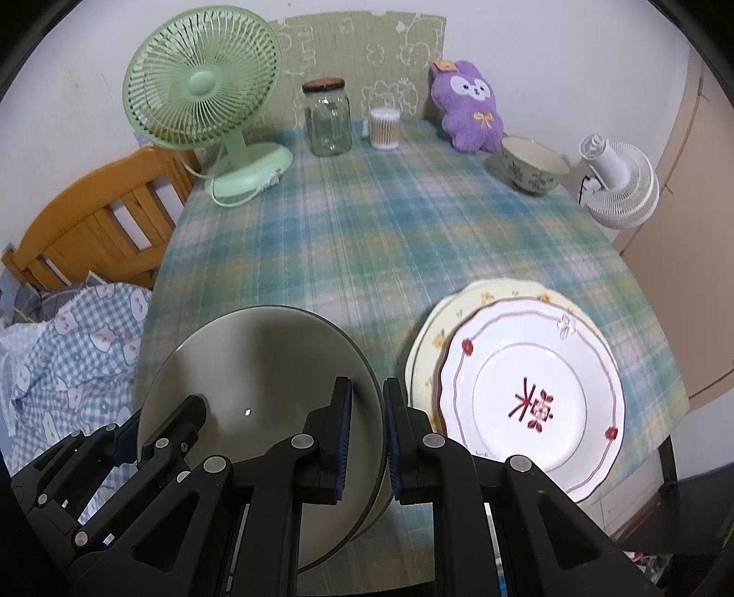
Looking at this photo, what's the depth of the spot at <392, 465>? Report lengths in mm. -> Approximately 77 mm.
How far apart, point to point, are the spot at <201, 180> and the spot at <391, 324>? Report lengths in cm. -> That's roughly 48.5 cm.
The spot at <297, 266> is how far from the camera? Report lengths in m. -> 0.312 m from the camera.
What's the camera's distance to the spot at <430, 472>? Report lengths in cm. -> Maybe 7.0 cm.
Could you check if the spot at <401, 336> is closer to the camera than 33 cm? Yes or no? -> yes
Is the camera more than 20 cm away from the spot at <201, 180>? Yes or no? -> yes
